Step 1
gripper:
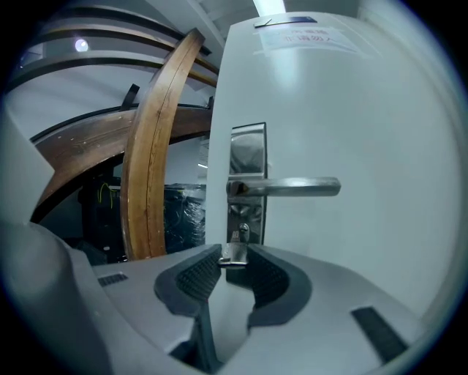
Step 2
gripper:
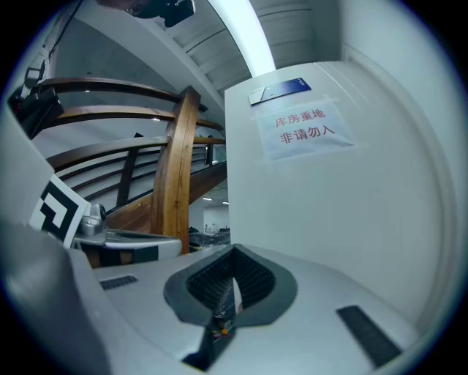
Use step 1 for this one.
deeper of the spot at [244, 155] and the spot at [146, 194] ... The spot at [146, 194]
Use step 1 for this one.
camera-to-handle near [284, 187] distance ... 4.1in
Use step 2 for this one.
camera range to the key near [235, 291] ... 11.7in
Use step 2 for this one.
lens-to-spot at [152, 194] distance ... 20.6in
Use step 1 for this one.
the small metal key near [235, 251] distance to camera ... 4.0in
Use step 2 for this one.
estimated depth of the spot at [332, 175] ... 9.7in
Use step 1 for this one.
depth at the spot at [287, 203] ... 6.3in
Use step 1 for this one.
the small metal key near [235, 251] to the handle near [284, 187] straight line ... 3.2in
